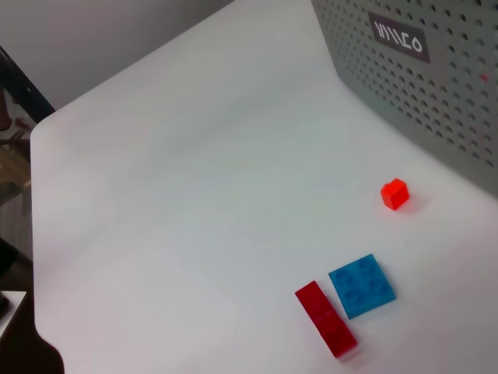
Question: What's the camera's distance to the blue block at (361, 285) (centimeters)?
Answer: 29.5 cm

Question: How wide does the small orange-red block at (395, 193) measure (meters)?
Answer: 0.020 m

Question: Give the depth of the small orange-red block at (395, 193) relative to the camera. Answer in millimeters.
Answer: 325 mm

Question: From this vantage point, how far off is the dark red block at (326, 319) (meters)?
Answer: 0.289 m

